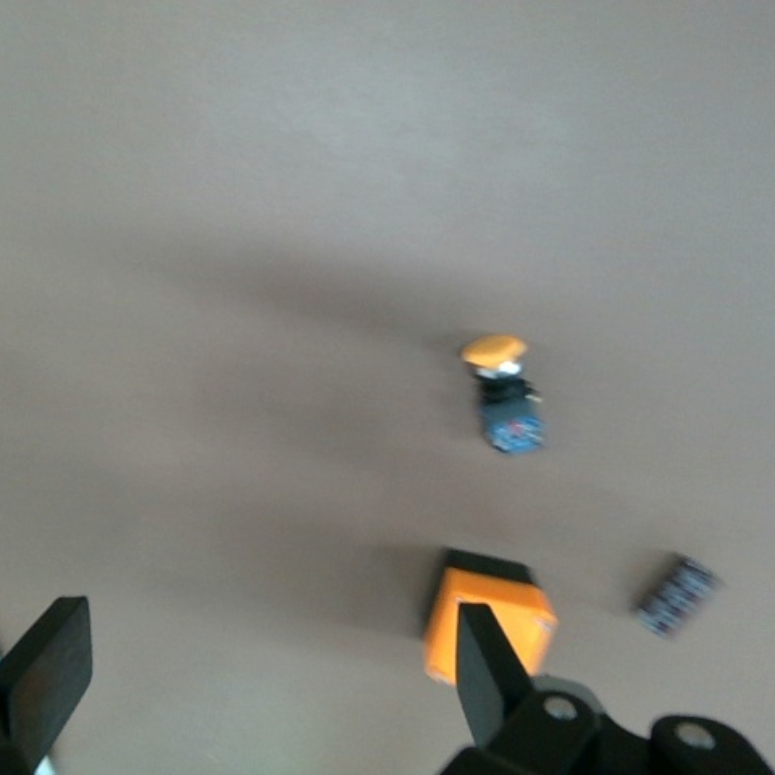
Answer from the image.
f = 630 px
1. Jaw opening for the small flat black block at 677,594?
4.3 centimeters
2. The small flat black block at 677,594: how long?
6.3 centimeters
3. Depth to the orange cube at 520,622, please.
44.9 centimeters
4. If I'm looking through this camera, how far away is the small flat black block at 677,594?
49.1 centimeters
